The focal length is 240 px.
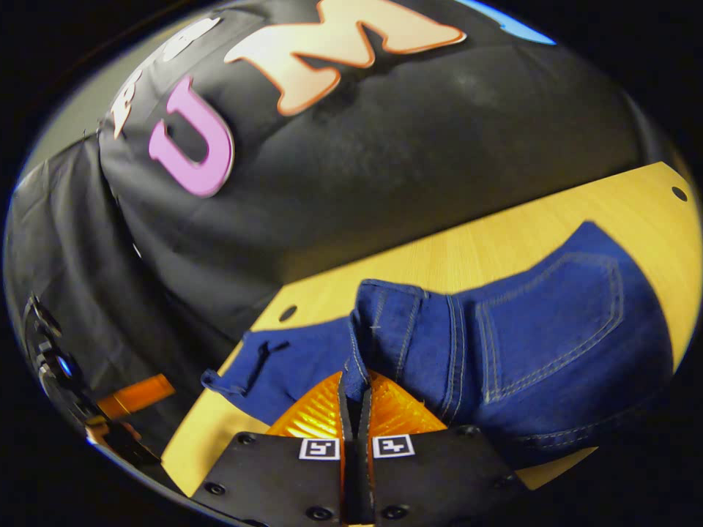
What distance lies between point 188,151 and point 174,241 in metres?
0.201

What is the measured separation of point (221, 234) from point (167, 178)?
0.566 ft

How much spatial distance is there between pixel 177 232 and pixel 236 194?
0.157m

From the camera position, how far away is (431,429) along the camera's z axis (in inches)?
2.72

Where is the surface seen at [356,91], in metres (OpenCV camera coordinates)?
(0.006, -0.227, 0.202)

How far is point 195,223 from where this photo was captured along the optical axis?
0.367 meters

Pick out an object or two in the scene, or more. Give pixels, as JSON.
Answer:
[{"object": "waistband", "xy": [391, 321]}, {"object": "back pocket", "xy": [551, 315]}, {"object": "table", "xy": [545, 212]}]

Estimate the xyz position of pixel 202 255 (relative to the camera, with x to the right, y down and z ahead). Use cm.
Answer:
(-30.0, -2.0, 40.7)

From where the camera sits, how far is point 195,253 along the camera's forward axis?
39.9 cm

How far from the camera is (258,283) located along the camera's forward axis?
18.61 inches

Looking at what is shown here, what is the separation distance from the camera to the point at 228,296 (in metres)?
0.473

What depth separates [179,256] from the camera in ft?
1.294

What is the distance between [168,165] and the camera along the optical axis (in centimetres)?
28.8

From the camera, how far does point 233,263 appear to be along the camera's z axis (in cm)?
43.8
